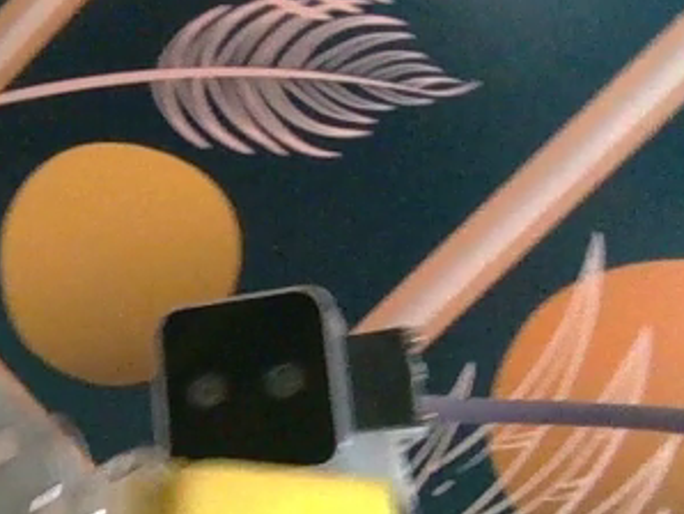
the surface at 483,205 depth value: 0.648 m.
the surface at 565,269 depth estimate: 0.645 m.
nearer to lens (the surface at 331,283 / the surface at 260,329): The surface at 260,329.
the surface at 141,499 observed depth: 0.109 m.
